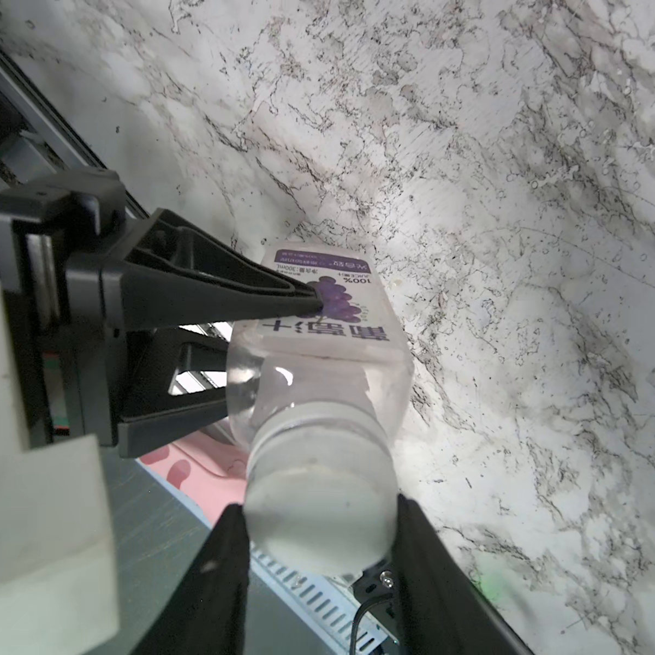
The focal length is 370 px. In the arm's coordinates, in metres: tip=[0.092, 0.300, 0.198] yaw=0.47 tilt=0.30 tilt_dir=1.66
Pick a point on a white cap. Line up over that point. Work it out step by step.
White cap: pixel (322, 481)
Going straight down, the gripper lands at: (331, 527)
Offset right in the picture ≈ -0.003 m
Offset up in the picture ≈ 0.017 m
Picture right, in the arm's axes = (cos(yaw), sin(yaw)) = (cos(0.47), sin(0.47)) = (0.892, 0.453)
Picture up, in the arm's axes = (-sin(yaw), cos(yaw)) = (-0.453, 0.892)
Move = offset right × picture right + offset up × picture up = -0.003 × (0.892, 0.453) + 0.017 × (-0.453, 0.892) = (-0.010, 0.014) m
Target = tip + move = (0.092, 0.300) + (-0.010, 0.014) = (0.082, 0.314) m
Length of the move = √((-0.010)² + 0.014²) = 0.017 m
Lined up before the move (within 0.02 m)? 0.017 < 0.02, so yes
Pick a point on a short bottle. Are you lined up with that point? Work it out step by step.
Short bottle: pixel (326, 367)
Going straight down, the gripper lands at: (331, 527)
Offset right in the picture ≈ 0.002 m
Offset up in the picture ≈ 0.027 m
Picture right, in the arm's axes = (cos(yaw), sin(yaw)) = (cos(0.47), sin(0.47)) = (0.892, 0.453)
Picture up, in the arm's axes = (-sin(yaw), cos(yaw)) = (-0.453, 0.892)
Move = offset right × picture right + offset up × picture up = 0.002 × (0.892, 0.453) + 0.027 × (-0.453, 0.892) = (-0.010, 0.025) m
Target = tip + move = (0.092, 0.300) + (-0.010, 0.025) = (0.082, 0.325) m
Length of the move = √((-0.010)² + 0.025²) = 0.027 m
Lined up (within 0.02 m)? 0.027 ≥ 0.02, so no
